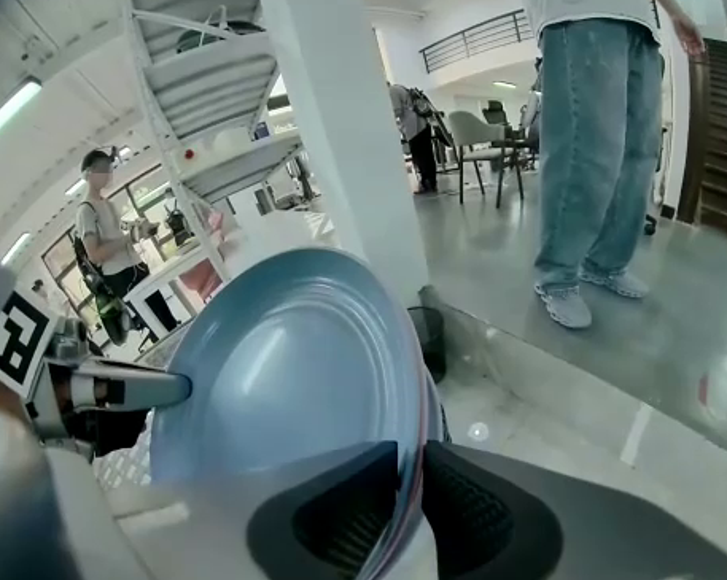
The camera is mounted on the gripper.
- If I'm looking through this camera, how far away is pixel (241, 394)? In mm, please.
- Close to 182 millimetres.
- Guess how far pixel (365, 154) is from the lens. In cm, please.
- Its depth is about 73.4 centimetres.
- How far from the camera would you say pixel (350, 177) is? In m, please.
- Maybe 0.744 metres.
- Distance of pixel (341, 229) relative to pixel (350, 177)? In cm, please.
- Close to 20.7 centimetres.
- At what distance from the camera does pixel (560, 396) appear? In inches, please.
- Maybe 20.2 inches.
